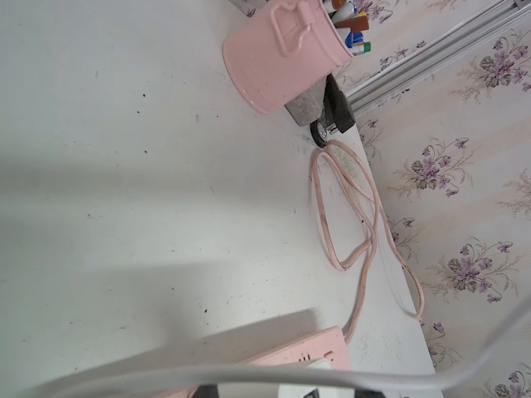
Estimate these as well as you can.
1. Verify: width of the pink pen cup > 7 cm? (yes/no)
Yes
